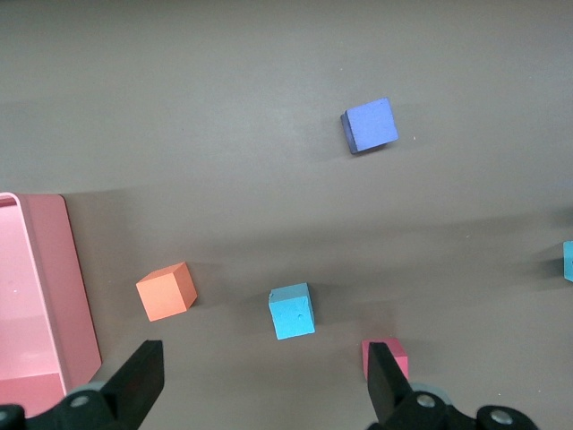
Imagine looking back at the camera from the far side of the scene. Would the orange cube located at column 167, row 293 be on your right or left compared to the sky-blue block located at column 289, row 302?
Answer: right
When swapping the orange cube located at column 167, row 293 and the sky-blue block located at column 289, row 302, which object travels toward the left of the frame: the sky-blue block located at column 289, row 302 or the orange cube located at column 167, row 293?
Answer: the sky-blue block
